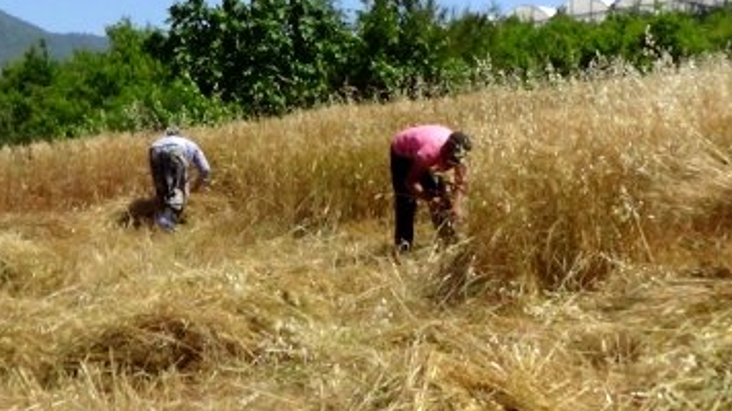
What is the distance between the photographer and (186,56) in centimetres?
2722

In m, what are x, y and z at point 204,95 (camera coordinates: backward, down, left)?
(-25.49, -2.53, 3.70)

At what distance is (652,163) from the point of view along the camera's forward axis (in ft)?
17.0

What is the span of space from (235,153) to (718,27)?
2459 centimetres

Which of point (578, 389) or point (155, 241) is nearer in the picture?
point (578, 389)

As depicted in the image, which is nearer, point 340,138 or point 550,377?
point 550,377

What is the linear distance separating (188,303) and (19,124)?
23.2m

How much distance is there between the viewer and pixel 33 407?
398 centimetres

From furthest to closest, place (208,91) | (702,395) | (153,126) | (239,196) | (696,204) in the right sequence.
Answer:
(208,91), (153,126), (239,196), (696,204), (702,395)

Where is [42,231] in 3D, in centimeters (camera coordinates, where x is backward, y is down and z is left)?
(-1116, 25, 322)

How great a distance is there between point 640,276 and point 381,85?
1940cm

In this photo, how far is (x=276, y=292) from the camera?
5.73m

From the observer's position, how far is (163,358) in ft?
16.4

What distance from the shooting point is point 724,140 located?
19.1 feet

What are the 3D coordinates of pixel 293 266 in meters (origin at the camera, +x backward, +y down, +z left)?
(-6.69, 0.36, 0.44)

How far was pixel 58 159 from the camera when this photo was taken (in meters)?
14.9

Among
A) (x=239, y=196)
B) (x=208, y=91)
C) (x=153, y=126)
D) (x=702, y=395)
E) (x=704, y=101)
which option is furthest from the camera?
(x=208, y=91)

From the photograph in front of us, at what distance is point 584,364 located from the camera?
3982mm

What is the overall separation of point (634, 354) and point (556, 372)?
343 mm

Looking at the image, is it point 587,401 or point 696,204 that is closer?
point 587,401

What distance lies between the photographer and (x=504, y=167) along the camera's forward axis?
18.6 ft

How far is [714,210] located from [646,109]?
4.11ft

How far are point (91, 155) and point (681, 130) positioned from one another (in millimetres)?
10435
